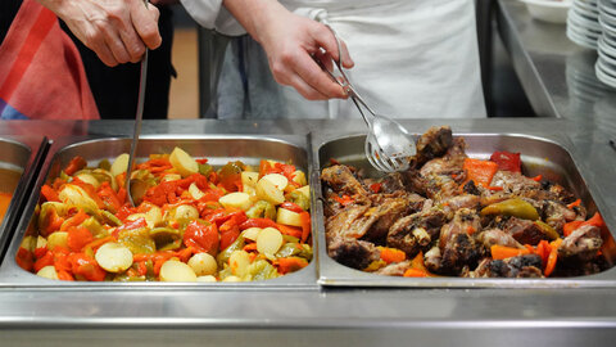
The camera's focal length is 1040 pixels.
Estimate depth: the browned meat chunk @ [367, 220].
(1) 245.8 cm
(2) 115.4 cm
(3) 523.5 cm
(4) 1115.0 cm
(2) 115.4 cm

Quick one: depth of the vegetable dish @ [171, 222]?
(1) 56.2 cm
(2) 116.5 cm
(2) 116.5 cm

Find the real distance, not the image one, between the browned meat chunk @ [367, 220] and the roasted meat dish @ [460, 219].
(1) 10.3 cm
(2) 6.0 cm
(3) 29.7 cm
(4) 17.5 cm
(1) 10.3 cm

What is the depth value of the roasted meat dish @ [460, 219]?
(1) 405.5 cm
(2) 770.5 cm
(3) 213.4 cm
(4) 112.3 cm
(4) 112.3 cm

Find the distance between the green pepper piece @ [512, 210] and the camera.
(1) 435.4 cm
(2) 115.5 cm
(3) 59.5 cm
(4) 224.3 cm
(2) 115.5 cm

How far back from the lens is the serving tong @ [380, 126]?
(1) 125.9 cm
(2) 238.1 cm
(1) 125.9 cm

